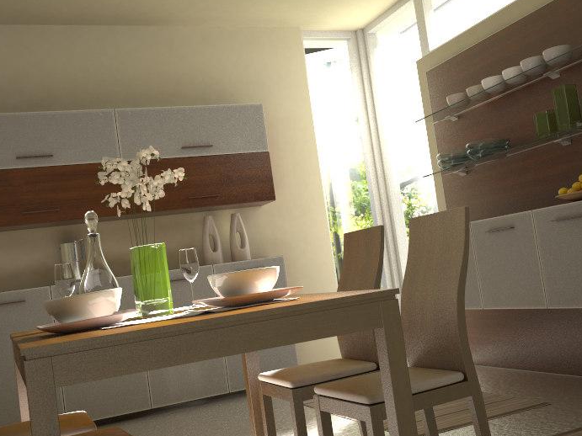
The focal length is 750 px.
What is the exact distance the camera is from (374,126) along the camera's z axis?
6774mm

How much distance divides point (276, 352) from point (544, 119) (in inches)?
107

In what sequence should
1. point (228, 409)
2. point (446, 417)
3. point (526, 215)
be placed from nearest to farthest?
point (446, 417)
point (526, 215)
point (228, 409)

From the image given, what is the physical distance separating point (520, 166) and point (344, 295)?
3042 mm

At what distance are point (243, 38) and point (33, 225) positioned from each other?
2.35 m

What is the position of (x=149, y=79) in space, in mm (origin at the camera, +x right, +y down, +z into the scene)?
(-1125, -1105, 6027)

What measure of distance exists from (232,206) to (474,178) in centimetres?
191

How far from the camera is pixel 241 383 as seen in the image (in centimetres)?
565

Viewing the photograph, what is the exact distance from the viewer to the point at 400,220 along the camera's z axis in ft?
21.7

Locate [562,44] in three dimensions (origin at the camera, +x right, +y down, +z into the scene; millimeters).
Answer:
(1598, -1026, 4329)

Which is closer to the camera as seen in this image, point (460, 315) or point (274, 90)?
point (460, 315)

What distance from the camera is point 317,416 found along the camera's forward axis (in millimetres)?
2607

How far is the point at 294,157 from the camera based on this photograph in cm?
640

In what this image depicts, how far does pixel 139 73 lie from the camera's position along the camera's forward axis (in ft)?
19.7

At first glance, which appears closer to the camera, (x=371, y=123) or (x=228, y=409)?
(x=228, y=409)

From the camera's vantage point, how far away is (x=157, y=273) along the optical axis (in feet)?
8.64

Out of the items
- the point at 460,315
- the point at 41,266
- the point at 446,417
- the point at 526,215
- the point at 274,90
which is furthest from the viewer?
the point at 274,90

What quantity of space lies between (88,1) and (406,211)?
10.0 feet

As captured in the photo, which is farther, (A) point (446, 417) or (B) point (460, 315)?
(A) point (446, 417)

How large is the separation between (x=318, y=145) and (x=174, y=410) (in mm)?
2585

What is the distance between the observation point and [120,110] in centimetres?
557

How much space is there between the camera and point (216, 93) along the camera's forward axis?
622cm

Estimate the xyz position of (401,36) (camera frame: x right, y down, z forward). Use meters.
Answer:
(0.93, -1.53, 6.28)
